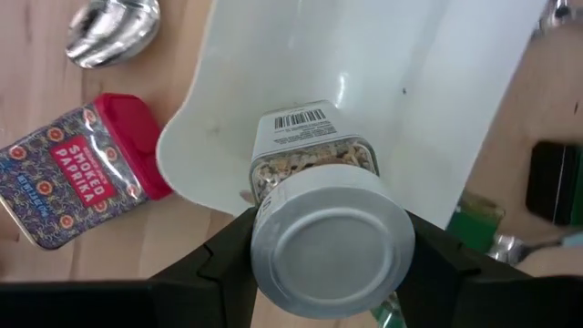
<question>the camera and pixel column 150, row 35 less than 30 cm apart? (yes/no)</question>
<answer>Yes.</answer>
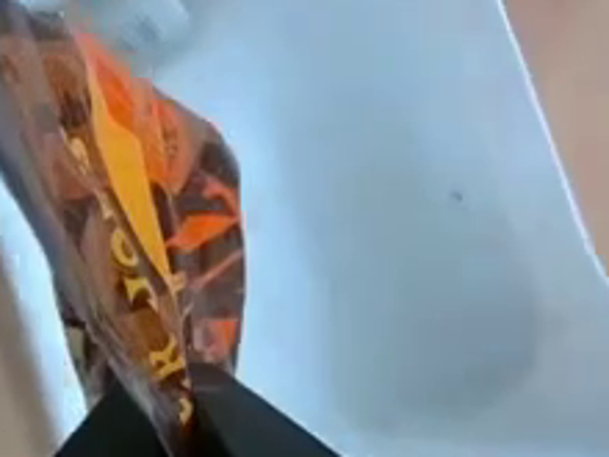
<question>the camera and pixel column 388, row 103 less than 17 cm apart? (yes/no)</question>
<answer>No.</answer>
